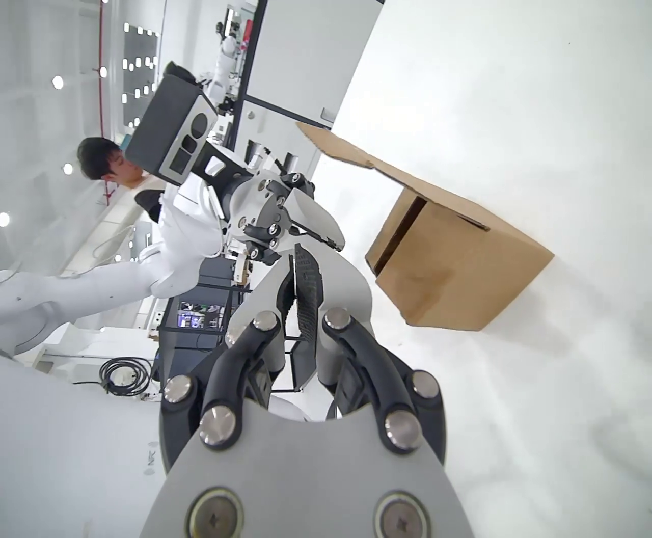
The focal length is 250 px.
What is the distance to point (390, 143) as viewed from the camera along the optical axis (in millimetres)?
351

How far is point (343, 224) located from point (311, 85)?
499 mm

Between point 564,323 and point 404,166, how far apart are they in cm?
24.0

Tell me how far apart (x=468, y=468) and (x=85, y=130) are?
7.35 m

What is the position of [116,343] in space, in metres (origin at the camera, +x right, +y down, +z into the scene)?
(-3.753, 1.653, 4.507)

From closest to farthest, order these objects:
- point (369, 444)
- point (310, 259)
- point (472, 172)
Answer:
point (369, 444) < point (310, 259) < point (472, 172)

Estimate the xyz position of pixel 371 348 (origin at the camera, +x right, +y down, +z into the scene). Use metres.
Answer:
(0.018, 0.028, 0.075)

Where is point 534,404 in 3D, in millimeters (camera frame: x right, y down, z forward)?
(152, 101, 151)

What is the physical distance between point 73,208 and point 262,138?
642.8 cm

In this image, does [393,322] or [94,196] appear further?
[94,196]

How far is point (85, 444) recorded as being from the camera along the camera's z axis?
27.2cm

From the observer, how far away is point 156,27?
4747 mm

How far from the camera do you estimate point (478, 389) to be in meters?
0.19

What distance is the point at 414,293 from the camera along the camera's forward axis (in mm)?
161

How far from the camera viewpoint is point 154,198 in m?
1.09

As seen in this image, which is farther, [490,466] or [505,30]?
[505,30]

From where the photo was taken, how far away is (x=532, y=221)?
17.2 cm

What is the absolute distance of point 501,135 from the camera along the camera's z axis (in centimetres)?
20.1

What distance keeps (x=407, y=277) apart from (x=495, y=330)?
9.3 cm

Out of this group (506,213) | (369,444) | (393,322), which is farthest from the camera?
(393,322)

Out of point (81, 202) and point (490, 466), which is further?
point (81, 202)

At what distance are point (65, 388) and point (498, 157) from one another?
0.59 meters

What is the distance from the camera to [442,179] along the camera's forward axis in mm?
256
